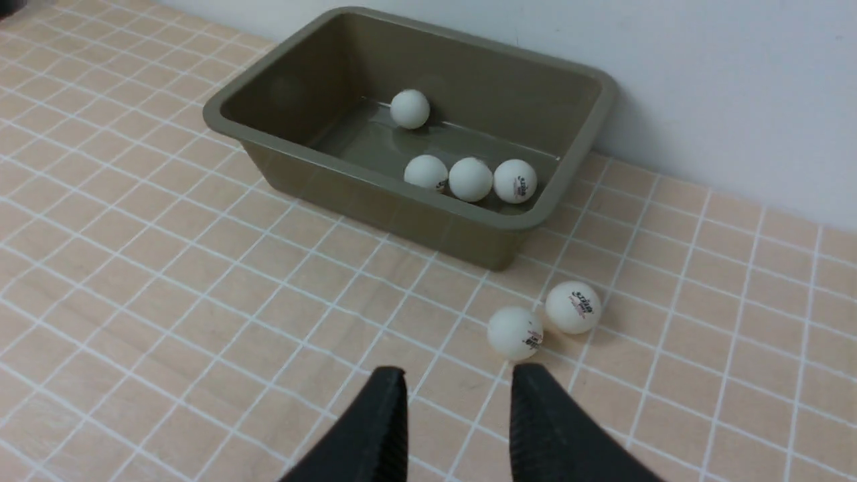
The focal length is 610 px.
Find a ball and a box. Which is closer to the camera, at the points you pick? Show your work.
Ball: at (572, 303), depth ~ 44.0 cm
Box: at (522, 102), depth ~ 59.4 cm
Depths: 44.0 < 59.4
Answer: ball
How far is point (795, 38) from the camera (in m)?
0.46
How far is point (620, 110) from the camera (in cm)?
58.0
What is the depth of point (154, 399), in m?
0.43
